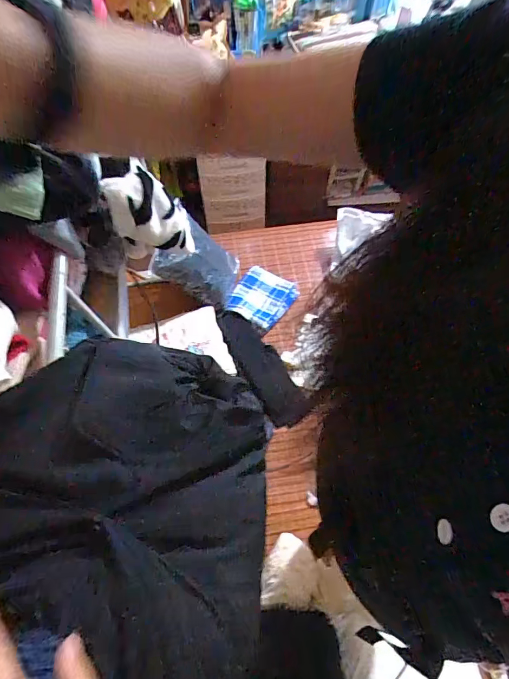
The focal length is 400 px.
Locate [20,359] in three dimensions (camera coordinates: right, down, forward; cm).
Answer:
(-26.1, 2.3, 45.1)

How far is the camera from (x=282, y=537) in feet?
4.160

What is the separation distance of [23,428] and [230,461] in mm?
203

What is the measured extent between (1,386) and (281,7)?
5.258ft

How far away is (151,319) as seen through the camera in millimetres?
1486

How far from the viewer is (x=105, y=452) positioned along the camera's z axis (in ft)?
1.230

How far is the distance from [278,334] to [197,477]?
1174 millimetres

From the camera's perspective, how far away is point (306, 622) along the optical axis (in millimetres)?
1106

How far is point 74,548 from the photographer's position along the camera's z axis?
33.1cm

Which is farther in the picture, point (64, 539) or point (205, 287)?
point (205, 287)

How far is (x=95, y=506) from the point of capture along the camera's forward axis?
34.8 cm

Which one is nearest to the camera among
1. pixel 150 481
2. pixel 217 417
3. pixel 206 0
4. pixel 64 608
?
pixel 64 608

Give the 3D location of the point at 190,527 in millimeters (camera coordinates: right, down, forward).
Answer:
(-60, 176, 380)

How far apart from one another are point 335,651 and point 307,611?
11.1cm

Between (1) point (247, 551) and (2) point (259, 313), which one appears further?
(2) point (259, 313)

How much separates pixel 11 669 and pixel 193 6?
1831mm

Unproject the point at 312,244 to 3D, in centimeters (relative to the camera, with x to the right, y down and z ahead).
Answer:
(25.0, -40.8, 173.5)

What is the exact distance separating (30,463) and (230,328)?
119.9cm

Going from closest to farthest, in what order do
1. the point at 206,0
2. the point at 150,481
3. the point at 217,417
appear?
the point at 150,481 → the point at 217,417 → the point at 206,0

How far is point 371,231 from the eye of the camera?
149.3 cm

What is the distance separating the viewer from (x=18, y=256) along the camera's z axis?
1.562 feet

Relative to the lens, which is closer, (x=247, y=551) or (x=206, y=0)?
(x=247, y=551)

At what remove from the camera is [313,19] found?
4.836ft
